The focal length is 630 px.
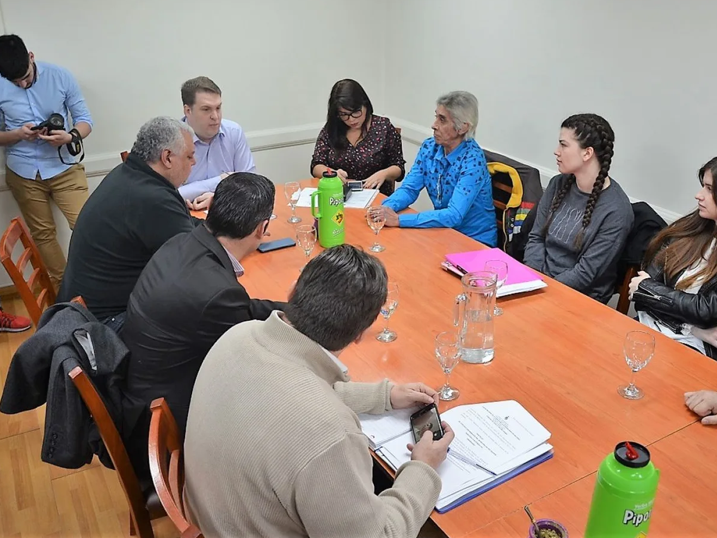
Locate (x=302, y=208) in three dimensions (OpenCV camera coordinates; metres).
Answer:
(-0.27, -0.30, 3.09)

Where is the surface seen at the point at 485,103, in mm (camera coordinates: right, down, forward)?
(778, -1021, 3911)

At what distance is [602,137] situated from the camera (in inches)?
102

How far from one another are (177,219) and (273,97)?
7.73 feet

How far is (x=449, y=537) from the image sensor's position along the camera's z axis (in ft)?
4.21

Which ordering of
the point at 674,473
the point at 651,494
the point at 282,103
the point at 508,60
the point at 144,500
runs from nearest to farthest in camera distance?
the point at 651,494 < the point at 674,473 < the point at 144,500 < the point at 508,60 < the point at 282,103

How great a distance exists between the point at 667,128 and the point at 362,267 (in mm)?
2204

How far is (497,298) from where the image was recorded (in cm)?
220

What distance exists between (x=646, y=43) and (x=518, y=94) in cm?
82

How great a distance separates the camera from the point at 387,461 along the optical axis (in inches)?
57.9

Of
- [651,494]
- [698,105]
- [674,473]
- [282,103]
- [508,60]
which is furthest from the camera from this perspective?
[282,103]

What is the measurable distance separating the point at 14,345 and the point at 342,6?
10.00 ft

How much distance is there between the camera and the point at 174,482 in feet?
4.45

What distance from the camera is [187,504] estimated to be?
1.38m

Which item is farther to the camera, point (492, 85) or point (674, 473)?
point (492, 85)

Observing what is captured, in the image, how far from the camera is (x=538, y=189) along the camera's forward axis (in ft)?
10.1

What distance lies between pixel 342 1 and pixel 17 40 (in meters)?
2.13

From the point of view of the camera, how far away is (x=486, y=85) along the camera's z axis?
152 inches

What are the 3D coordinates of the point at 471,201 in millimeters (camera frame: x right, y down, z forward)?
(524, -312, 2941)

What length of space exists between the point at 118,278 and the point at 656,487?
1876mm

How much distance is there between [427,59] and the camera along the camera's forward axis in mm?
4334

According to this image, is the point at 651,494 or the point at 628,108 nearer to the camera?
the point at 651,494

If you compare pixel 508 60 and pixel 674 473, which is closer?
pixel 674 473
